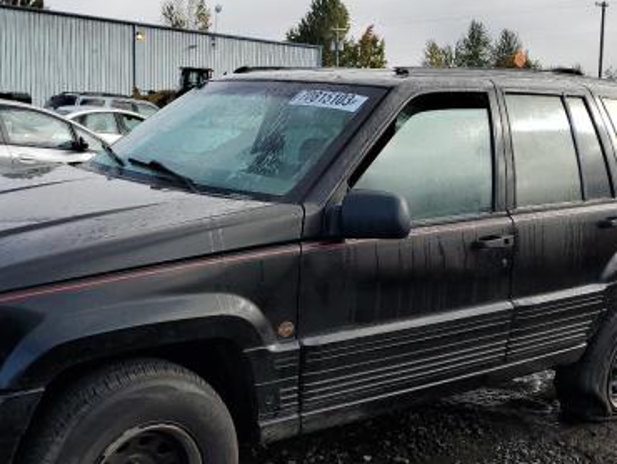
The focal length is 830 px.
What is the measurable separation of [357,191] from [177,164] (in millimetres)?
910

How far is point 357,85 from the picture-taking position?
3500mm

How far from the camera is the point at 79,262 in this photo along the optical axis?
2479 millimetres

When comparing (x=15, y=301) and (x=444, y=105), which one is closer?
(x=15, y=301)

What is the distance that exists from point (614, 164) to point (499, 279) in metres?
1.12

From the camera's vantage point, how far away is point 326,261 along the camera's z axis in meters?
3.03

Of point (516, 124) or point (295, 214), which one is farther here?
point (516, 124)

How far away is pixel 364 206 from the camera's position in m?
2.92

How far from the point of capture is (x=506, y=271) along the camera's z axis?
369 centimetres

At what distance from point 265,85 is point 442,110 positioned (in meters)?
0.80

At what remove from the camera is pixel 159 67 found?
113 ft

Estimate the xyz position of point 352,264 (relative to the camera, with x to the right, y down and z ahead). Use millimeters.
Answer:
(163, 122, 3109)

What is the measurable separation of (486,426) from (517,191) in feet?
4.61

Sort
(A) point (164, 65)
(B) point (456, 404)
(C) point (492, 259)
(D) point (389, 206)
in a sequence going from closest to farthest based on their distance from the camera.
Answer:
(D) point (389, 206) → (C) point (492, 259) → (B) point (456, 404) → (A) point (164, 65)

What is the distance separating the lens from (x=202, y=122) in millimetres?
3781

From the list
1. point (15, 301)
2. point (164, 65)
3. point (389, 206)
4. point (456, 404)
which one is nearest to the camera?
point (15, 301)

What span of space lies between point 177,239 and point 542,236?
6.17 feet

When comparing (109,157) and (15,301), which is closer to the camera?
(15,301)

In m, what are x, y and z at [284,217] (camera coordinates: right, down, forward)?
(-0.09, -0.05, 2.94)

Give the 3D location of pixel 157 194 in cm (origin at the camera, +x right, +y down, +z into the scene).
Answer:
(-58, -14, 313)

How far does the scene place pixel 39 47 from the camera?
98.4 ft

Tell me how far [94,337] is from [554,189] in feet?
7.95

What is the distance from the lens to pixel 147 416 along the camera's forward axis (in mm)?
2594
